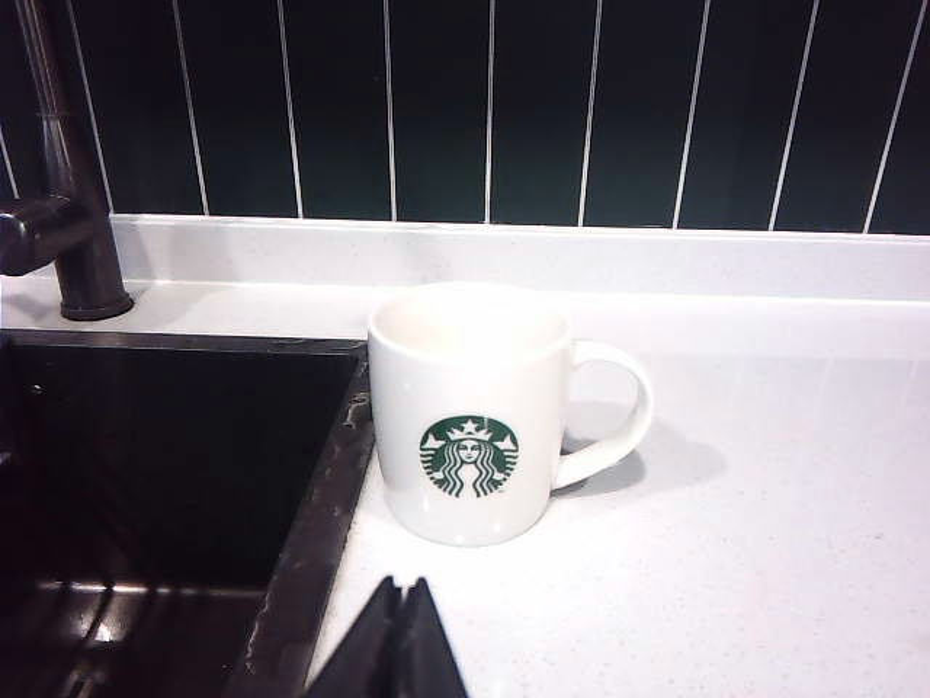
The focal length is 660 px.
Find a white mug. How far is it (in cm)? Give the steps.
Pixel: (441, 330)
Edge pixels: (374, 418), (651, 403)
Apparent span = √((651 - 374)² + (418 - 403)²) = 277 px
Actual span ≈ 12.0 cm
Depth = focal length · actual span / apparent span = 660 · 12.0 / 277 = 28.6 cm
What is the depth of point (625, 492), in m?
0.32
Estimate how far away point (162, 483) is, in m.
0.47
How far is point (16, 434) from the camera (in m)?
0.45
